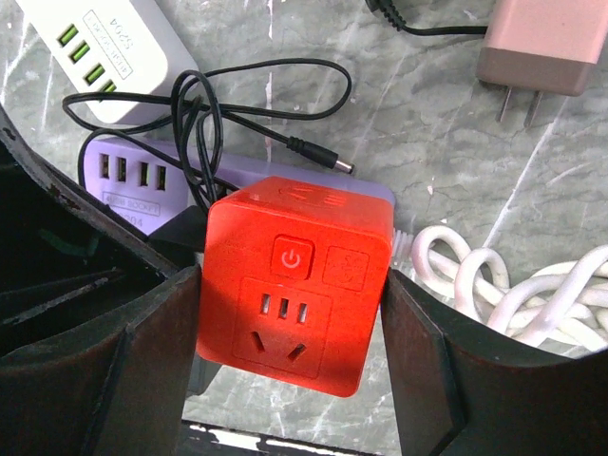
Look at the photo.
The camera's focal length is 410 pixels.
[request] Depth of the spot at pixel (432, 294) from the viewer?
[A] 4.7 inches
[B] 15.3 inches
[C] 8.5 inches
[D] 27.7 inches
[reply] [C] 8.5 inches
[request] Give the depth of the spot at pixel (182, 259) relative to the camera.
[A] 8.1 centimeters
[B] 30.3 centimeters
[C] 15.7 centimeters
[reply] [C] 15.7 centimeters
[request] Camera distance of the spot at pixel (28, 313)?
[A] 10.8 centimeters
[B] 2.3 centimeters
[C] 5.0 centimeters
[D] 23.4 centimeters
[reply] [A] 10.8 centimeters
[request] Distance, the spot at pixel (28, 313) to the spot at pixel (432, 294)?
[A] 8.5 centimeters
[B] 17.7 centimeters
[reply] [B] 17.7 centimeters
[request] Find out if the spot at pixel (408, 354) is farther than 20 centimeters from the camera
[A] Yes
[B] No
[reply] [B] No
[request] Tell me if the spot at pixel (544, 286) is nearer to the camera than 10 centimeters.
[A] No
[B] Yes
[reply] [A] No
